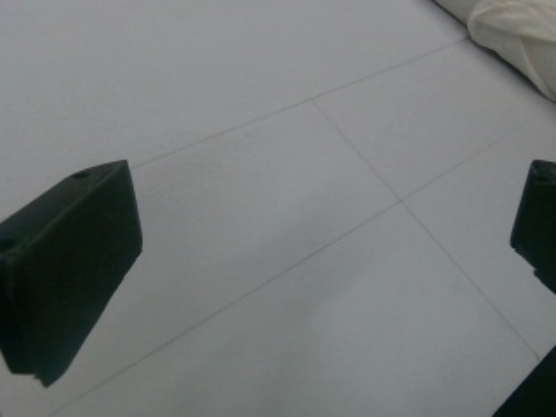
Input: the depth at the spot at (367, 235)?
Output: 20.5cm
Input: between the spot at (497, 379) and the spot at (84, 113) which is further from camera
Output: the spot at (84, 113)
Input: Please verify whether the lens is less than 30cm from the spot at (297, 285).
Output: yes
